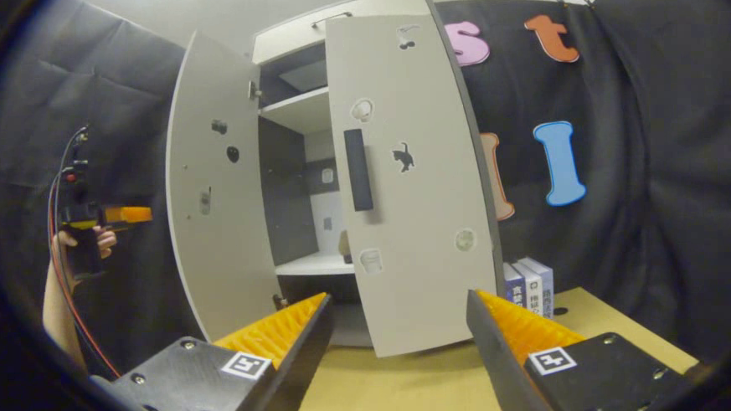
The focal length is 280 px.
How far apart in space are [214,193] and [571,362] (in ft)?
1.832

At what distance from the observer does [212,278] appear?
1.400 ft

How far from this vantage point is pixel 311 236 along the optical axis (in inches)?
33.33

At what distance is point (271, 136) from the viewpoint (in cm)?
69.0

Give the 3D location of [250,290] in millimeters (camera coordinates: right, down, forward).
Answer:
(-248, 207, 514)

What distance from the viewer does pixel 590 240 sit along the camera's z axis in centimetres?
69.1

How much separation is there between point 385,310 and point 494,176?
0.590 meters

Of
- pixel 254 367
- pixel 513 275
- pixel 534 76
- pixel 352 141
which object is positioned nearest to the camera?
pixel 254 367

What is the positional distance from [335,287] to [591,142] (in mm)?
1032

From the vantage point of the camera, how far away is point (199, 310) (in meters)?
0.375

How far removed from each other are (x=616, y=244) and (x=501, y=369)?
1.045 metres

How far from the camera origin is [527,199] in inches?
29.11

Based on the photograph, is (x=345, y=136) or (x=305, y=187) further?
(x=305, y=187)

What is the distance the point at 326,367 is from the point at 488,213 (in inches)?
23.32

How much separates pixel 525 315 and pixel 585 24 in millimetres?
1268

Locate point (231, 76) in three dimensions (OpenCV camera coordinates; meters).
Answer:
(-0.330, -0.333, 0.512)

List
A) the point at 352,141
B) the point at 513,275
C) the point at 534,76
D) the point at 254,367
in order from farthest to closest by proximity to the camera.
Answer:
the point at 534,76
the point at 513,275
the point at 352,141
the point at 254,367

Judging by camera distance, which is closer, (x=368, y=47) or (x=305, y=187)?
(x=368, y=47)

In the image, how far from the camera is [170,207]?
366 mm

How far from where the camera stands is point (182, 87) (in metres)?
0.377

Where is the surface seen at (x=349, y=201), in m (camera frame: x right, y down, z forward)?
(-0.024, -0.007, 0.398)

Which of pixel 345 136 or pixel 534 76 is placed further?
pixel 534 76

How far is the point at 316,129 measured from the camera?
2.789 feet
